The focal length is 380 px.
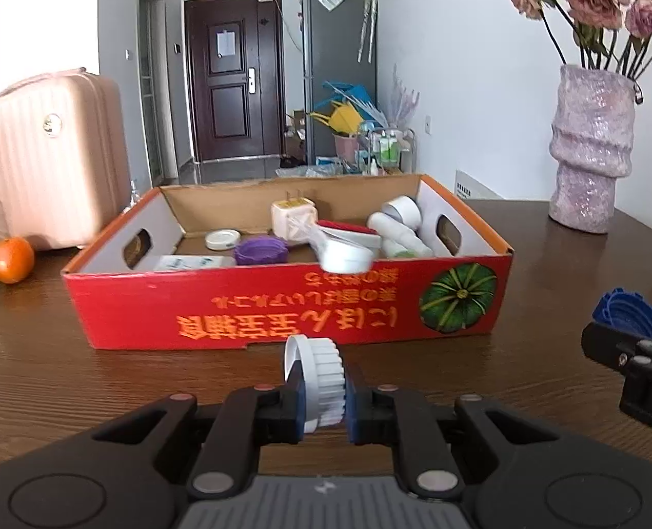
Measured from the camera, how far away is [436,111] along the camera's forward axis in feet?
5.500

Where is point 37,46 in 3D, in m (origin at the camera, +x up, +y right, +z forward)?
(1.637, -2.126, 1.873)

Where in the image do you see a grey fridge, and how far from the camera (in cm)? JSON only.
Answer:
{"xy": [339, 68], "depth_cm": 274.8}

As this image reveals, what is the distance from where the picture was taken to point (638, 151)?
537 mm

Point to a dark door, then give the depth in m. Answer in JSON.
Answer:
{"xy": [229, 89], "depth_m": 4.298}

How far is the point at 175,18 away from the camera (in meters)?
3.534

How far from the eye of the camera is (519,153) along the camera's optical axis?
102.6 cm

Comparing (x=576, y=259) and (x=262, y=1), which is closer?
(x=576, y=259)

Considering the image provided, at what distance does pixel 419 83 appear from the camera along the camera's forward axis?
185.5 centimetres

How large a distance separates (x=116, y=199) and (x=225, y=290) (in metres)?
0.344

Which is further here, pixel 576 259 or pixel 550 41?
pixel 550 41

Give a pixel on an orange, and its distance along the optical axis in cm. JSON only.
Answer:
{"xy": [12, 259], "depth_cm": 36.1}

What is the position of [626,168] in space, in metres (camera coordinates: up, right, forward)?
(0.144, 0.438, 0.420)

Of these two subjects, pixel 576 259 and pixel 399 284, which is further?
pixel 576 259

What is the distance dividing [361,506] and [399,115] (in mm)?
2448

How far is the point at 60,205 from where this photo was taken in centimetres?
41.4

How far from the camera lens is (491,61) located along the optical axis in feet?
3.610

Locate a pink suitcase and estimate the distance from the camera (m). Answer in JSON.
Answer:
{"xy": [37, 161], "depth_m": 0.379}

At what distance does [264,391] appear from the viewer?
97 millimetres

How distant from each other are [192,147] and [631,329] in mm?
5046

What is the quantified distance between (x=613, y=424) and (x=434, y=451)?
0.222m
